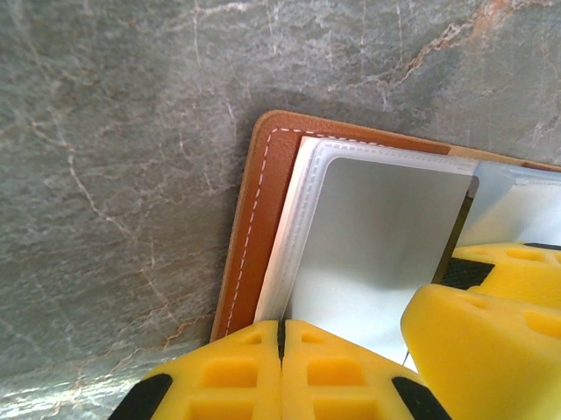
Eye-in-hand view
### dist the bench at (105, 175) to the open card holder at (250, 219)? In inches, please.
1.2

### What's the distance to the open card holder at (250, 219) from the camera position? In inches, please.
3.1

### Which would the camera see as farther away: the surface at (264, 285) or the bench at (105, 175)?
surface at (264, 285)

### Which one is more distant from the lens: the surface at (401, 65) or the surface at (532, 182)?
surface at (532, 182)

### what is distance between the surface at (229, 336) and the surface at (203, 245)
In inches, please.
0.9

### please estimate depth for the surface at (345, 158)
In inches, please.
3.2

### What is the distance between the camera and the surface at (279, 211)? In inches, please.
3.1

